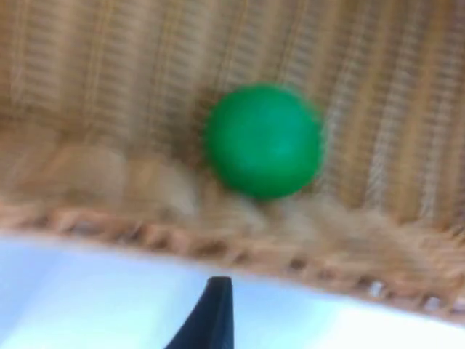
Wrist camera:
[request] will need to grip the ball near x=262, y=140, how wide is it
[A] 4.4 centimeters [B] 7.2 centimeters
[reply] [A]
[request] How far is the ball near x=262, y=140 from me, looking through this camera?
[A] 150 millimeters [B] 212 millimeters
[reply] [A]
